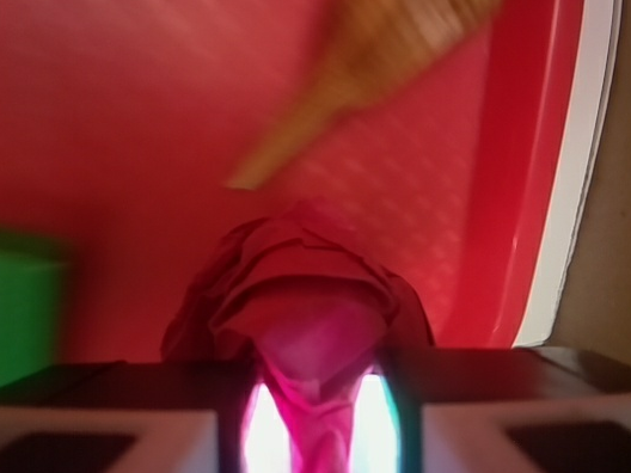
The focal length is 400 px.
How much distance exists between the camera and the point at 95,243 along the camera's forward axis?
0.305 feet

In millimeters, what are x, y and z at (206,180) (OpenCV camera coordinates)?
(-27, -14, 97)

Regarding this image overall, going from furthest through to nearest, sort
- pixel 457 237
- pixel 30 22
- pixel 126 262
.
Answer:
pixel 457 237 → pixel 126 262 → pixel 30 22

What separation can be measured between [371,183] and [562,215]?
0.08m

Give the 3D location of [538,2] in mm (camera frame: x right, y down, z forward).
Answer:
(56, -59, 95)

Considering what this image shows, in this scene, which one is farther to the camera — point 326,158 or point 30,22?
point 326,158

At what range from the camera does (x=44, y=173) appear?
84 mm

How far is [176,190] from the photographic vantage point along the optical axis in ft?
0.31

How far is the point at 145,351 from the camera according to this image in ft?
0.35

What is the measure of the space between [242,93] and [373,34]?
3.4 cm

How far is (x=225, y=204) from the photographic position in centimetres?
10.0

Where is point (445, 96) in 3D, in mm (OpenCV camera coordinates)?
(36, -39, 109)

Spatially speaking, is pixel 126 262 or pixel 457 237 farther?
pixel 457 237

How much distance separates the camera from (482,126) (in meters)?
0.12

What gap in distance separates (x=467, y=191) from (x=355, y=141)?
0.135ft

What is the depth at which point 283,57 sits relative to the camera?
0.303 feet

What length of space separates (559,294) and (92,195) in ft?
0.55

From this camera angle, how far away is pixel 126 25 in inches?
3.13

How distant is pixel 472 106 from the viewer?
0.370 feet

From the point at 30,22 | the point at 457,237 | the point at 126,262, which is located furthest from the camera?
the point at 457,237

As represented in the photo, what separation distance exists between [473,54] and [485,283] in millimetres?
67

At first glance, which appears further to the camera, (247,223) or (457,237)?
(457,237)
